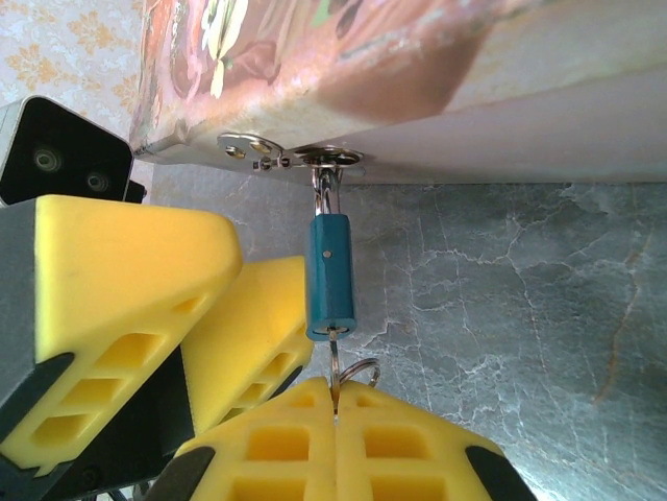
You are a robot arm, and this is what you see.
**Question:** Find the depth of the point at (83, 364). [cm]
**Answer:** approximately 7.4 centimeters

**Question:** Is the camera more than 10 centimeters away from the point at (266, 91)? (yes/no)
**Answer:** no

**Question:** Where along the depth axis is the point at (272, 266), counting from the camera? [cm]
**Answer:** approximately 12.5 centimeters

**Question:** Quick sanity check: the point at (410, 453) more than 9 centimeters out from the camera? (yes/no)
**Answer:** no

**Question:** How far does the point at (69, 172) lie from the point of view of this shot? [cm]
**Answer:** approximately 14.9 centimeters

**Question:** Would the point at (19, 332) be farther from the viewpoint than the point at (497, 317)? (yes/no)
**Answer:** no

